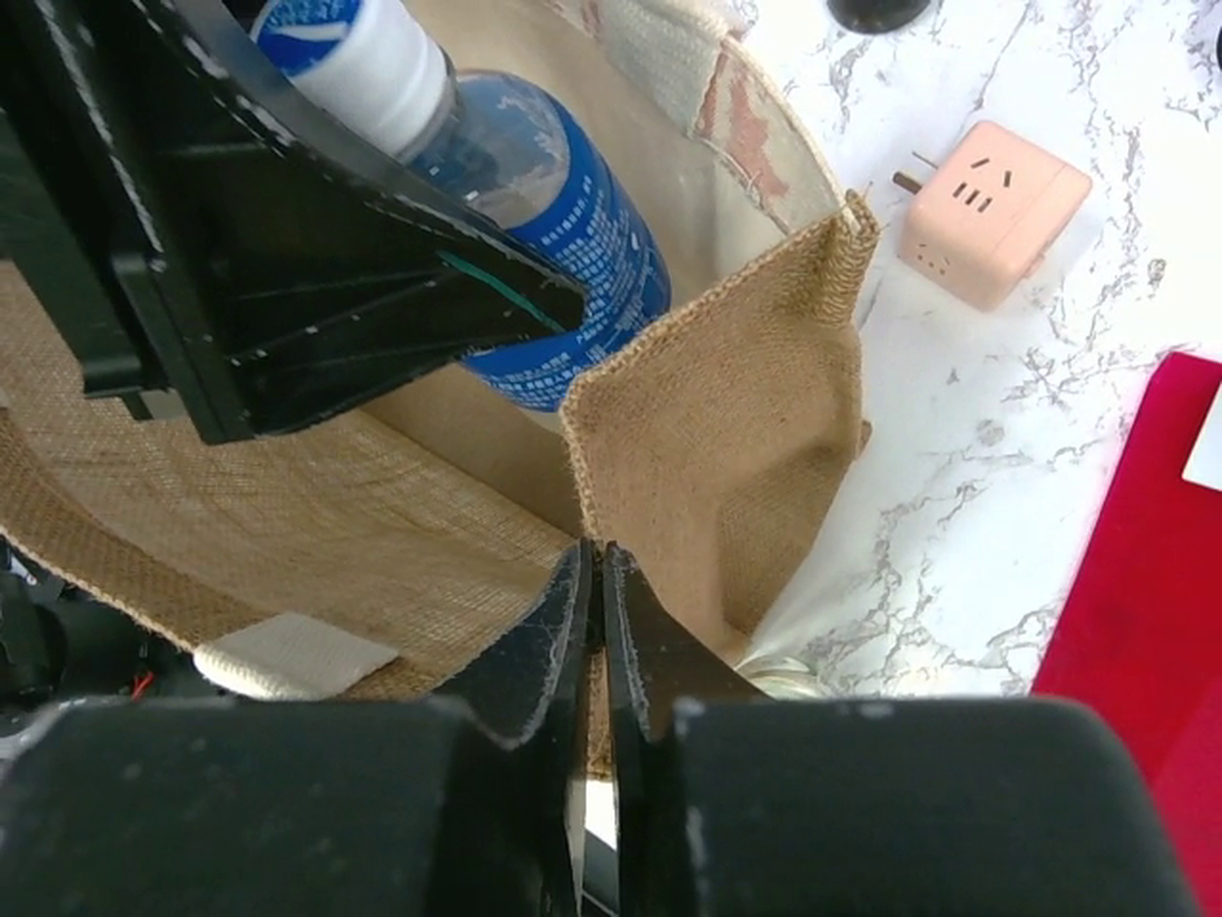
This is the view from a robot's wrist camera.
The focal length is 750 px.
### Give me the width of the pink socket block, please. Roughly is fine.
around 58 millimeters

